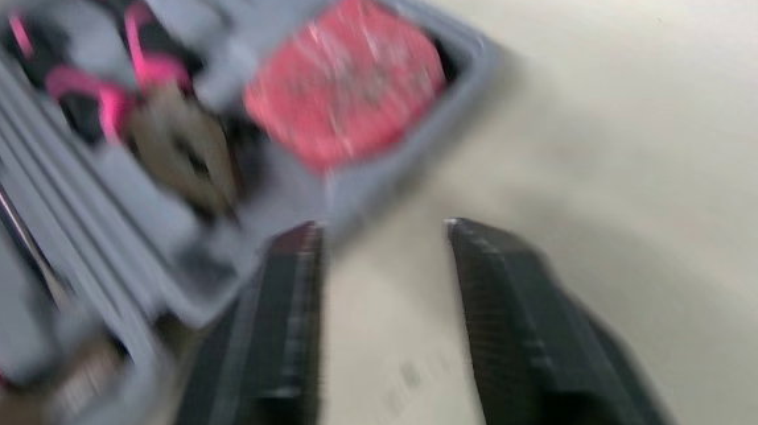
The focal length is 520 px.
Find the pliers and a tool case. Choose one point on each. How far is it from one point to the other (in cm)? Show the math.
Pliers: pixel (178, 140), depth ≈ 16.6 cm
Tool case: pixel (140, 259), depth ≈ 14.7 cm
Gap across the image ≈ 3.7 cm
Depth gap = 16.6 - 14.7 = 1.9 cm
Distance = sqrt(gap across the image^2 + depth gap^2) = sqrt(3.7^2 + 1.9^2) = 4.2 cm
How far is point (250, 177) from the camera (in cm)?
15.7
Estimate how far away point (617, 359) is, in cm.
6.2
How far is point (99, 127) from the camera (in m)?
0.18
